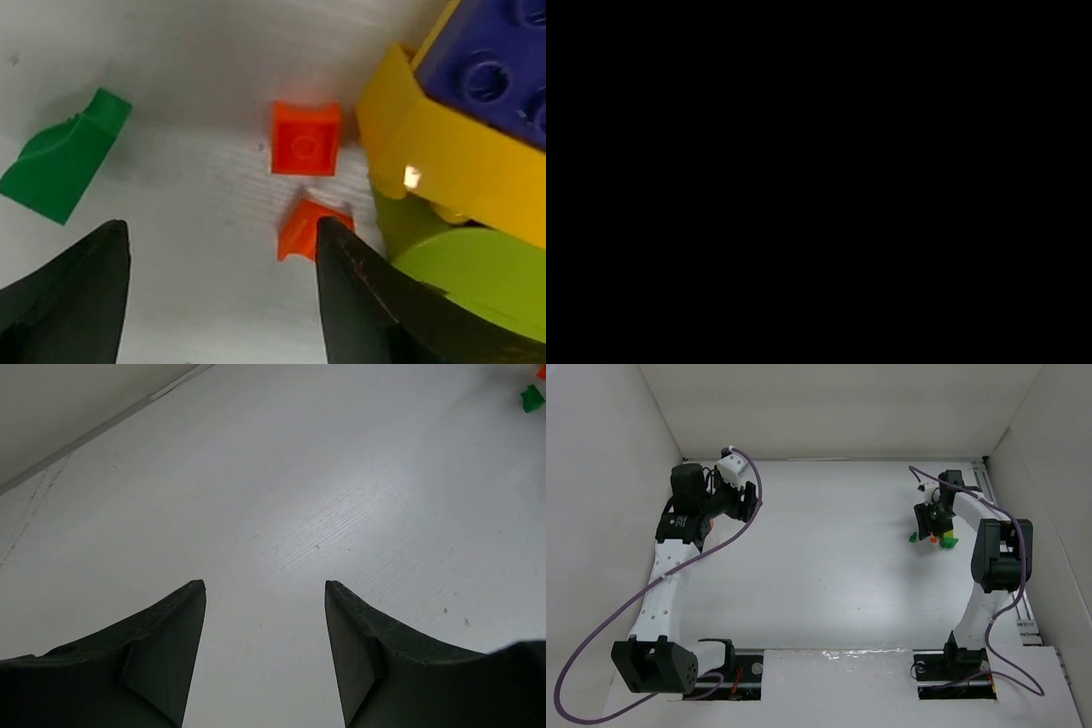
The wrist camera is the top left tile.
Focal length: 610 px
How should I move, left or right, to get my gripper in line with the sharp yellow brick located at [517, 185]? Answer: right
